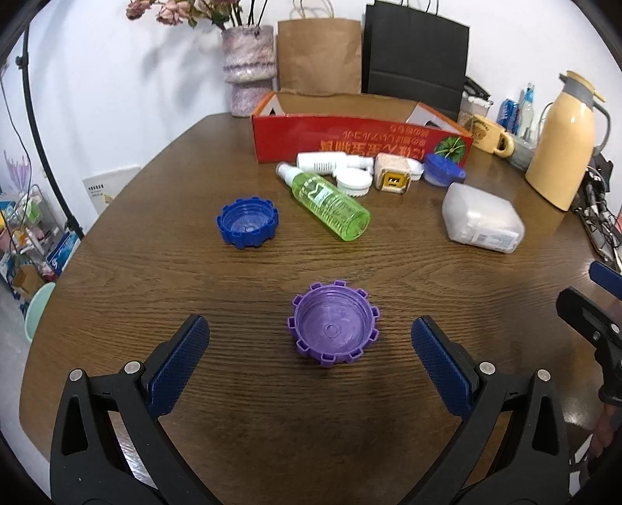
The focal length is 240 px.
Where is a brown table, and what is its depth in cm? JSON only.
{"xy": [156, 272], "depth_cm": 18.0}
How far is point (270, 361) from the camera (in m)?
0.14
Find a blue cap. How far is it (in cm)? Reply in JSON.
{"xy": [247, 222], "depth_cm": 21.1}
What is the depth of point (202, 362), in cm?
13.0
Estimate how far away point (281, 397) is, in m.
0.12
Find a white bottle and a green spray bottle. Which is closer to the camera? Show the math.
White bottle: pixel (323, 161), depth ≈ 27.2 cm
Green spray bottle: pixel (331, 202), depth ≈ 20.2 cm
Compare the depths: 20.2 < 27.2
Closer: green spray bottle
